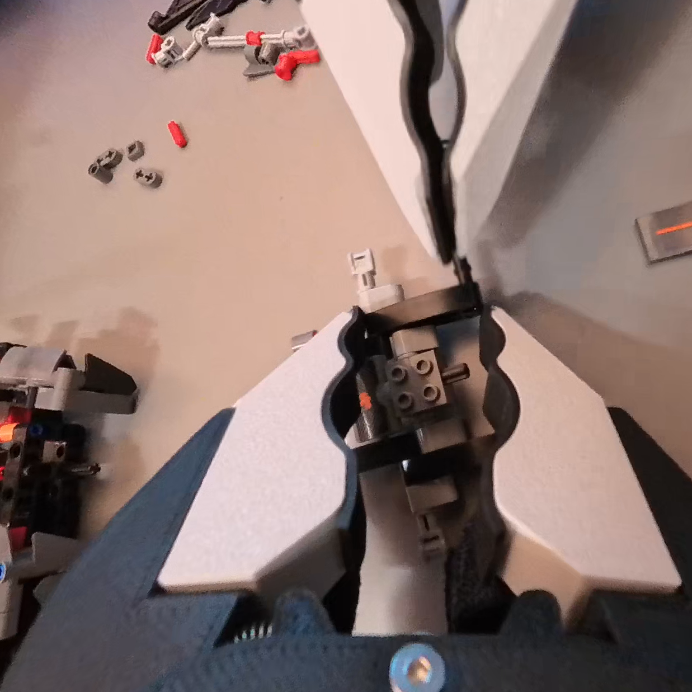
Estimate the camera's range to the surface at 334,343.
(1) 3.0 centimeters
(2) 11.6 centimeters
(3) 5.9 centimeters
2
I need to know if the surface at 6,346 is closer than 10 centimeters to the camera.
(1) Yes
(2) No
2
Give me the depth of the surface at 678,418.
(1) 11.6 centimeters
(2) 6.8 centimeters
1
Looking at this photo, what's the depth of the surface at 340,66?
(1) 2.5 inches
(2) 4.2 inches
2
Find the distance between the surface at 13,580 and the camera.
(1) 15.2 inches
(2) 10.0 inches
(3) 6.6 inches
3
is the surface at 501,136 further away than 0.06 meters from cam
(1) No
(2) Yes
2
